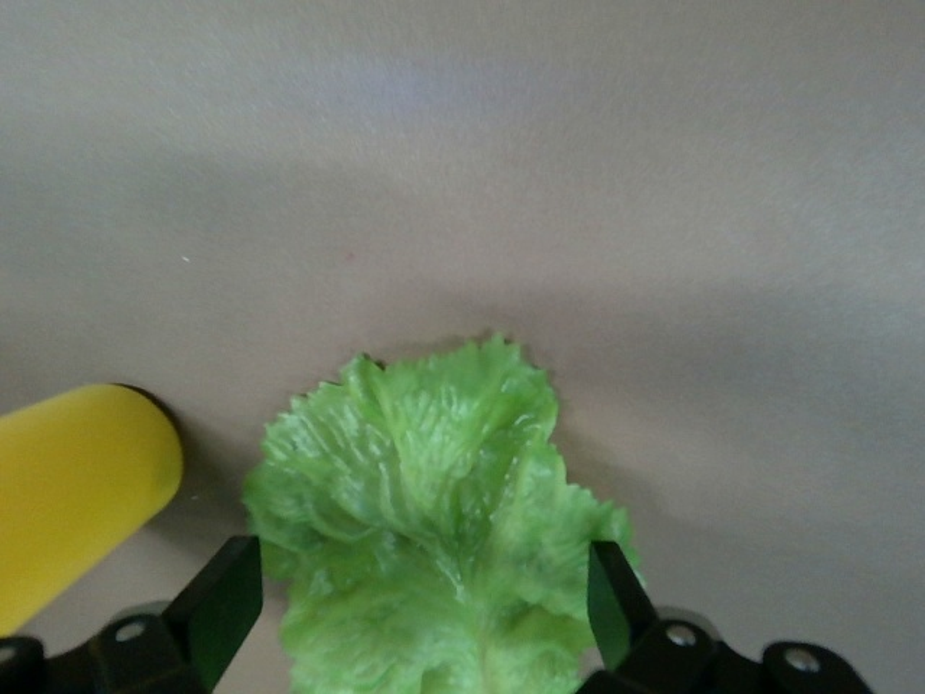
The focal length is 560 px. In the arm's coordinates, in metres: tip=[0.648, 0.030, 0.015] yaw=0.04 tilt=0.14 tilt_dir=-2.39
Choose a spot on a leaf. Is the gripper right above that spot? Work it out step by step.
Leaf: pixel (435, 537)
Where the gripper would land: (432, 541)
Offset right in the image: about 0.001 m
Offset up in the image: about 0.001 m
Image right, in the arm's axes = (cos(yaw), sin(yaw)) = (cos(0.04), sin(0.04)) = (0.999, 0.040)
Image up, in the arm's axes = (-sin(yaw), cos(yaw)) = (-0.040, 0.999)
Move = offset right * image right + offset up * image up = 0.001 * (0.999, 0.040) + 0.001 * (-0.040, 0.999) = (0.001, 0.001) m
New position = tip + move = (0.648, 0.030) + (0.001, 0.001) = (0.649, 0.031) m
Length of the move = sqrt(0.001^2 + 0.001^2) = 0.001 m
Lined up (within 0.02 m)? 0.001 < 0.02, so yes
